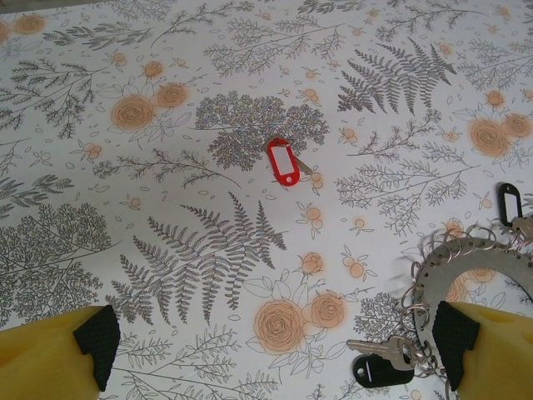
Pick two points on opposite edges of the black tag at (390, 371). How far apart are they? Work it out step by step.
True size ≈ 4.8 cm
Edge pixels: (352, 371), (413, 371)
Size in the image = 413 - 352 = 61 px
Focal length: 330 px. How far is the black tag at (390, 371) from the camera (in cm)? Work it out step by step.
Depth = focal length * true size / size in the image = 330 * 4.8 / 61 = 26.0 cm
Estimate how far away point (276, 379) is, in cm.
24.3
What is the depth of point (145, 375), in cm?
23.6
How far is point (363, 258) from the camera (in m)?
0.282
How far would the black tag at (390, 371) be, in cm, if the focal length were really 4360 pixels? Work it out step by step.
Depth = focal length * true size / size in the image = 4360 * 4.8 / 61 = 343.1 cm
